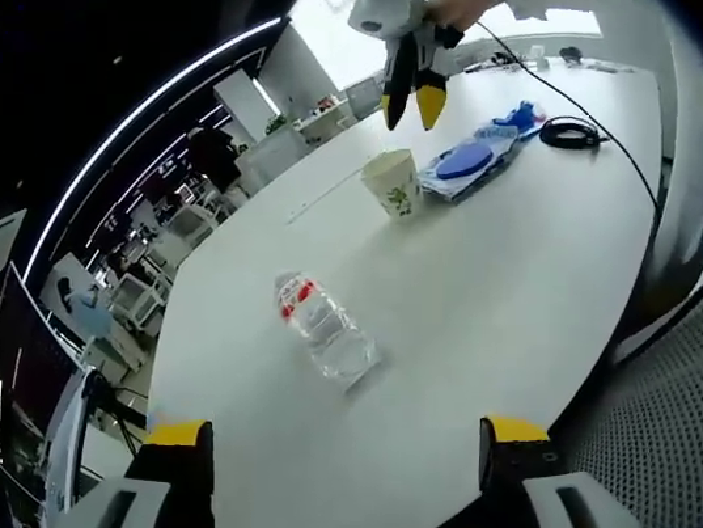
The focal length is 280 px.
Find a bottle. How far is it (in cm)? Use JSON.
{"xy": [324, 334], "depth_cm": 22.6}
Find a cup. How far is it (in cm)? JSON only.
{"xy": [392, 184], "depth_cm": 30.0}
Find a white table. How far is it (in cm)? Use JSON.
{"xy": [533, 291], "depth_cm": 19.0}
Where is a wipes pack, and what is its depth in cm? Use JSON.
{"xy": [471, 164], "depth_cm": 33.1}
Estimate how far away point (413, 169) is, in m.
0.299
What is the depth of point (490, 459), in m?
0.072
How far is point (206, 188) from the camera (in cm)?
308.0
